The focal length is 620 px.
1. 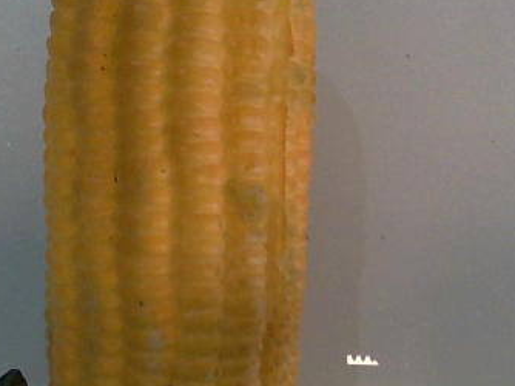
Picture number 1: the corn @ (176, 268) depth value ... 96 millimeters
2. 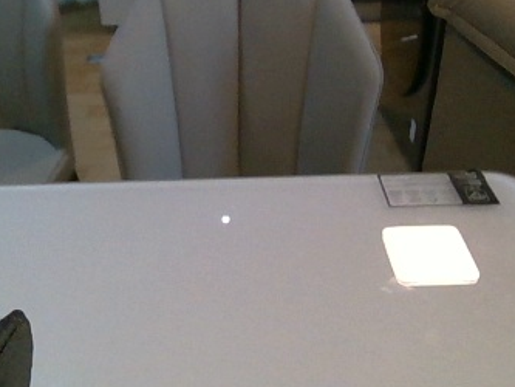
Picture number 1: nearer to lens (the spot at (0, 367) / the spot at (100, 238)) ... the spot at (100, 238)
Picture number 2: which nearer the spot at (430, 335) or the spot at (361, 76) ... the spot at (430, 335)
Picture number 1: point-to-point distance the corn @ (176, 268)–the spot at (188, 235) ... 5 millimeters
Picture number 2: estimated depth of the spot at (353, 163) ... 1108 millimeters
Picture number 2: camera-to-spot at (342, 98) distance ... 1066 millimeters
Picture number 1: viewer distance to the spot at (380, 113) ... 152 millimeters
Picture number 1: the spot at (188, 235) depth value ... 97 millimeters
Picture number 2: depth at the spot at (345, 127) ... 1085 millimeters
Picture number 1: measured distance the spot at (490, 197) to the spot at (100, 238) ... 98 millimeters
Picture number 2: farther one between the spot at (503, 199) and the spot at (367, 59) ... the spot at (367, 59)
